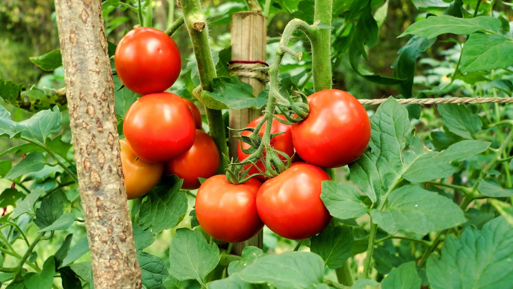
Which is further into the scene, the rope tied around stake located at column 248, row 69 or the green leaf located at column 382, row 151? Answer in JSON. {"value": "rope tied around stake"}
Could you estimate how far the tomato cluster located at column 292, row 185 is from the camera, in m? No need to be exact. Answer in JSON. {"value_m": 0.41}
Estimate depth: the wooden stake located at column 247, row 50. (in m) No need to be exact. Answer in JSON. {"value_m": 0.58}
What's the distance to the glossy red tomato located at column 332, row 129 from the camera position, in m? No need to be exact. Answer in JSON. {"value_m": 0.41}
